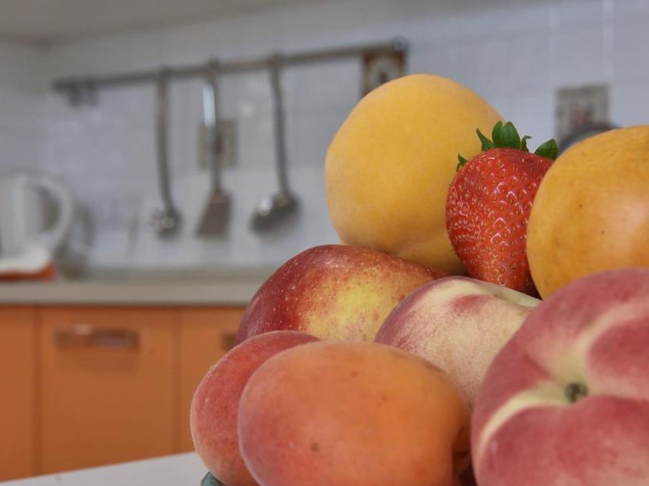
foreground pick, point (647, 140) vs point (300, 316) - point (647, 140)
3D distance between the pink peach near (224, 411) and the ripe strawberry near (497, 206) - 0.10 m
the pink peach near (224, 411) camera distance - 0.38 m
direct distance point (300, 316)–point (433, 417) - 0.11 m
